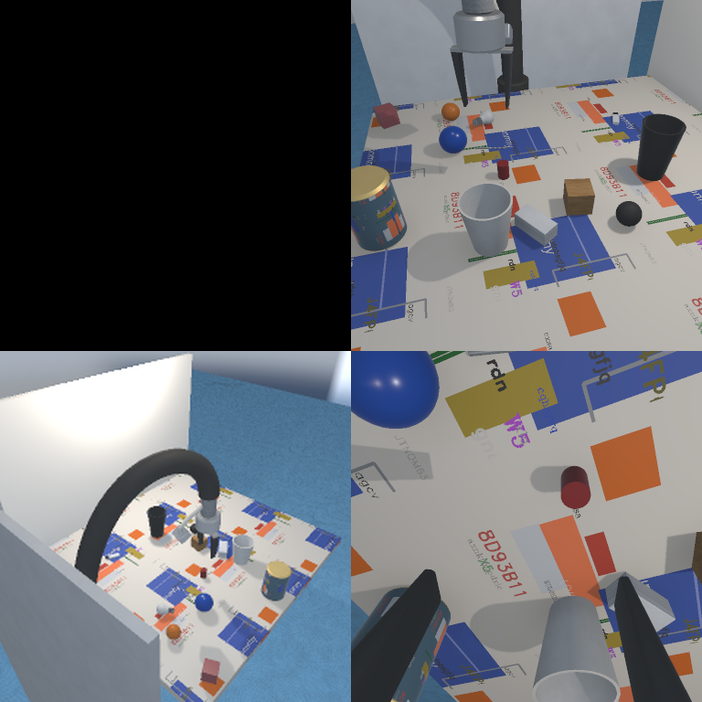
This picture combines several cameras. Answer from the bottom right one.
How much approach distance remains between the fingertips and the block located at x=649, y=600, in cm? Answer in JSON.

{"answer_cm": 12.2}

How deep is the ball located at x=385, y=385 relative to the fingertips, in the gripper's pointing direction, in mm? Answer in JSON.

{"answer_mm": 81}

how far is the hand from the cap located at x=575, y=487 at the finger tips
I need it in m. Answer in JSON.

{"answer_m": 0.110}

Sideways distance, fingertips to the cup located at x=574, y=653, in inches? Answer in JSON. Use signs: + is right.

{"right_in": 0.9}

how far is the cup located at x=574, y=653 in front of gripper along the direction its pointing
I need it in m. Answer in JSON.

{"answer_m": 0.072}

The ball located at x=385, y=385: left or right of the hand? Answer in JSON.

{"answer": "left"}

